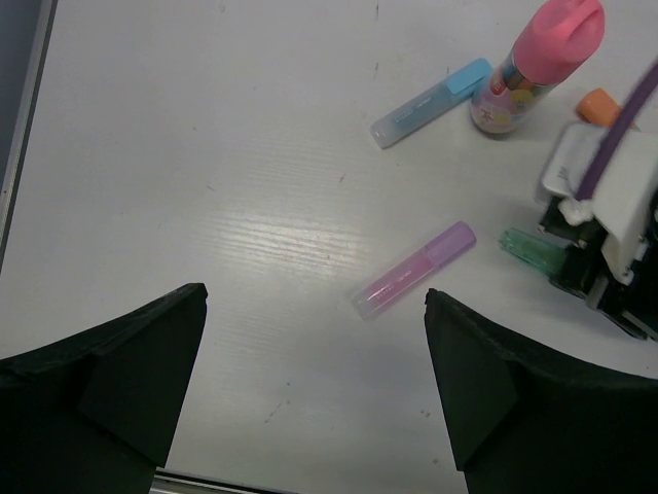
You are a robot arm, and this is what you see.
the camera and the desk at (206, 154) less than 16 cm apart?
nope
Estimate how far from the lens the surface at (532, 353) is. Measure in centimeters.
approx. 8.4 cm
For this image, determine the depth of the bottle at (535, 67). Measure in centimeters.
approx. 25.1 cm
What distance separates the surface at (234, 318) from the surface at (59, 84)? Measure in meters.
approx. 0.269 m
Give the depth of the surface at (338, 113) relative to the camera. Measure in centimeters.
approx. 35.8 cm
